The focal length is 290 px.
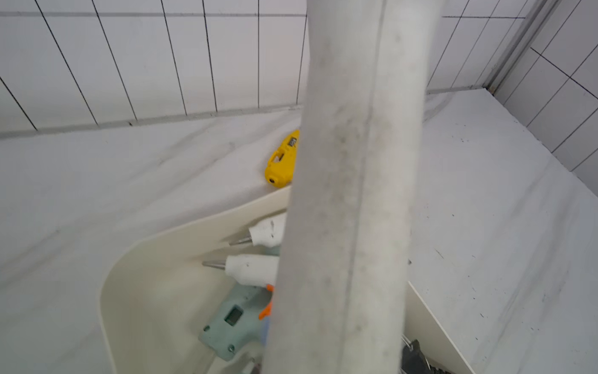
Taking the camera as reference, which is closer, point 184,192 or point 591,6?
point 184,192

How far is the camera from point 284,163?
0.42m

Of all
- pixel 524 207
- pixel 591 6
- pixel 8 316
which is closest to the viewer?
pixel 8 316

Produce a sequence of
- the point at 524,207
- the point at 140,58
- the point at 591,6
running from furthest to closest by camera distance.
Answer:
the point at 591,6
the point at 524,207
the point at 140,58

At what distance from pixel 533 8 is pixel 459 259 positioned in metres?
0.54

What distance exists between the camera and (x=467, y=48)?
0.62 m

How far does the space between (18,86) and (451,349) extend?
0.56 metres

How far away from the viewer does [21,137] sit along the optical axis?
0.42 meters

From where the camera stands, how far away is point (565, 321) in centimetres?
35.3

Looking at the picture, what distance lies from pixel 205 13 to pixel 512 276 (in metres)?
0.54

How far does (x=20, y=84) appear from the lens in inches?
14.68

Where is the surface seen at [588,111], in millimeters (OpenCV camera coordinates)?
(553, -133, 544)

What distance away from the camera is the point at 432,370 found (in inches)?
9.48

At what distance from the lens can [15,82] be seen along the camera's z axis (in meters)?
0.37

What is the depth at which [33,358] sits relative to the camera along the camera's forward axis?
262mm

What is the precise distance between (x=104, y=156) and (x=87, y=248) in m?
0.14

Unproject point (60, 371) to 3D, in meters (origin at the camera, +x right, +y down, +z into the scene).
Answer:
(-0.220, 0.160, 0.258)

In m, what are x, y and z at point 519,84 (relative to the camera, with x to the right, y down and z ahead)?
(0.494, -0.213, 0.647)

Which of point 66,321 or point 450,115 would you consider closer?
point 66,321

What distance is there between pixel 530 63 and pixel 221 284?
745 millimetres

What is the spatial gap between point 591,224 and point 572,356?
24.9 centimetres

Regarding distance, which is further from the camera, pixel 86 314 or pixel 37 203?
pixel 37 203

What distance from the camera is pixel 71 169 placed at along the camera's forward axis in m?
0.40
